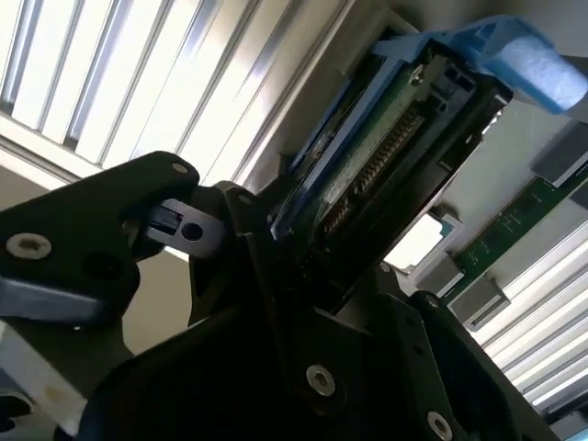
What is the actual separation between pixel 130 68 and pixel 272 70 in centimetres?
8.4

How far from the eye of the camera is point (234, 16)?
0.197m

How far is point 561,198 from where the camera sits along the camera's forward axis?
0.685 feet

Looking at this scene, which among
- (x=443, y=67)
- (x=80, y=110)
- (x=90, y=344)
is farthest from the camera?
(x=80, y=110)

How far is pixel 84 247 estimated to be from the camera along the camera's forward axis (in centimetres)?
6.7

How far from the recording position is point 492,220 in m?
0.247

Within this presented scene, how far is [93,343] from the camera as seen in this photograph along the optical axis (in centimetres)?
6.1

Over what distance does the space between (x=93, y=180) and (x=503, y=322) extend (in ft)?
1.081

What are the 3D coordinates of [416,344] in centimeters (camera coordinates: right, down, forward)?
(2.8, 2.8, 8.3)

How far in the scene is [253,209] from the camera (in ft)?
0.351

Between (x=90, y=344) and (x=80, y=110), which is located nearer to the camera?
(x=90, y=344)

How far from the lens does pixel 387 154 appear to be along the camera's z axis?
10.1cm

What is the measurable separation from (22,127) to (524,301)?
1.272 feet

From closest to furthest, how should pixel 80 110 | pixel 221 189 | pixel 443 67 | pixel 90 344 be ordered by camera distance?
pixel 90 344 → pixel 443 67 → pixel 221 189 → pixel 80 110

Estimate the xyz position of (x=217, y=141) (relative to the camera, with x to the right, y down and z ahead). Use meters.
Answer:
(-0.050, -0.053, 0.232)

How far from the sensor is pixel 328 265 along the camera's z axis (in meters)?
0.107

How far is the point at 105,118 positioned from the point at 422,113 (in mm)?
204

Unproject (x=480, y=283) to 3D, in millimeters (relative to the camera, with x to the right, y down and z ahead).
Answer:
(138, 44, 266)

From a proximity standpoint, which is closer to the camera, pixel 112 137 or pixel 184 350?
pixel 184 350

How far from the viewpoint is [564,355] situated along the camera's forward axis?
0.324 metres

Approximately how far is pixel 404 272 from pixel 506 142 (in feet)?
0.351

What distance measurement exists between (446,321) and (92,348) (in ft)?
0.292

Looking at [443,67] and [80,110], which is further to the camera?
[80,110]
